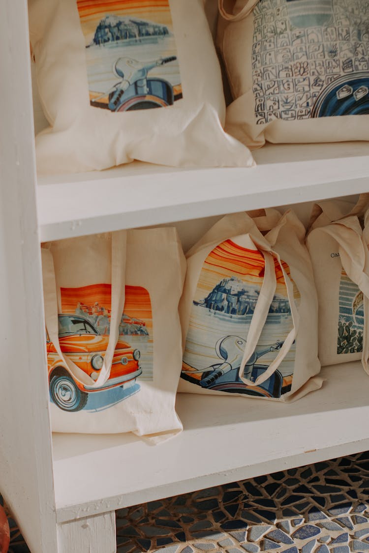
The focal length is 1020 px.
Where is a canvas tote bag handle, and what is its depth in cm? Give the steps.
Position in the image: (114, 308)
Edges: (79, 381), (112, 233)
Span in the image = √((112 − 79)² + (381 − 233)²) = 152 px
Physical span ≈ 28.0 cm
Depth = focal length × physical span ÷ span in the image = 1020 × 28.0 ÷ 152 = 187.9 cm
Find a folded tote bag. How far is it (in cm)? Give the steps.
Position in the image: (114, 331)
Edges: (112, 432), (114, 233)
Span in the image = √((114 − 112)² + (432 − 233)²) = 199 px
Physical span ≈ 37.0 cm
Depth = focal length × physical span ÷ span in the image = 1020 × 37.0 ÷ 199 = 189.6 cm
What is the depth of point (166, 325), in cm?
193.6
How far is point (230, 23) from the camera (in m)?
1.894
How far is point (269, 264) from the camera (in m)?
1.945
